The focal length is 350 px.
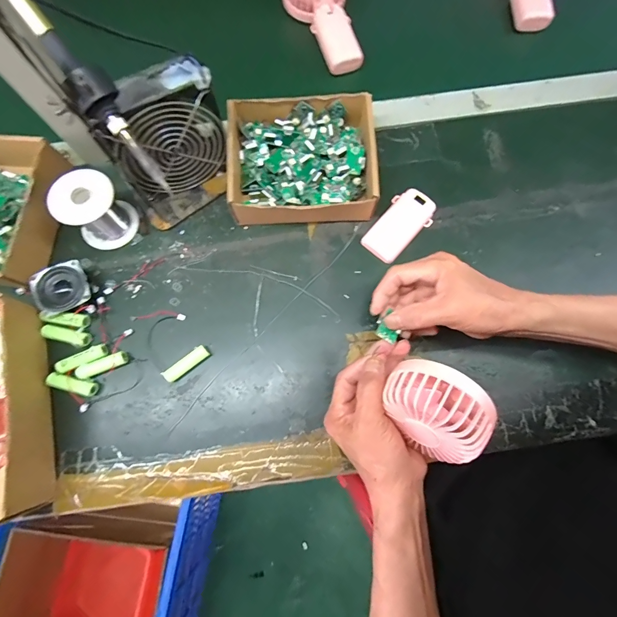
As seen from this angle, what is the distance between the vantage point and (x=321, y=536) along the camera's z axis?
0.937 meters

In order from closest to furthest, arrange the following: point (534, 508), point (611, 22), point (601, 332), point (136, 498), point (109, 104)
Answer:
1. point (109, 104)
2. point (601, 332)
3. point (136, 498)
4. point (534, 508)
5. point (611, 22)

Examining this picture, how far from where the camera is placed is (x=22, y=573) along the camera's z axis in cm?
81.1

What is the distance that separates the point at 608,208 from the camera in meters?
0.415

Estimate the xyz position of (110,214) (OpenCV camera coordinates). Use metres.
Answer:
(-0.228, -0.108, 0.400)

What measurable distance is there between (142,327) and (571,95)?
605 millimetres

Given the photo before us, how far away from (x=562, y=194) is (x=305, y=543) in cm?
97.6

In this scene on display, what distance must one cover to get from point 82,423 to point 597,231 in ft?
2.031

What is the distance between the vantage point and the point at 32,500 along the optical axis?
0.321 metres

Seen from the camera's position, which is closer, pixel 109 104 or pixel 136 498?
pixel 109 104

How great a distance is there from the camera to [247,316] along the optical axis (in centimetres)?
39.3

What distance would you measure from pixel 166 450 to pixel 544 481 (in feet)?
1.367

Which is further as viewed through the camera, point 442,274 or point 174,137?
point 174,137

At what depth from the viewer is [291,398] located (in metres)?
0.375

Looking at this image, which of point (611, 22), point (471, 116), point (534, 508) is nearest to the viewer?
point (534, 508)

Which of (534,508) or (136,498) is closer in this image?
(136,498)

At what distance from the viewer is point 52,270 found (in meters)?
0.377

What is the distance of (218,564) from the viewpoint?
0.921 m

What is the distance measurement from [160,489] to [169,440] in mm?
46

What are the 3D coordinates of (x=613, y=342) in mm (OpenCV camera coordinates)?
(273, 31, 311)

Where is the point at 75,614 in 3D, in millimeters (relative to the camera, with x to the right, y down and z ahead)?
(-557, 730, 831)

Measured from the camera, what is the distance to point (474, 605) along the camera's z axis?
36.5cm

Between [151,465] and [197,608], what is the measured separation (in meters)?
0.775
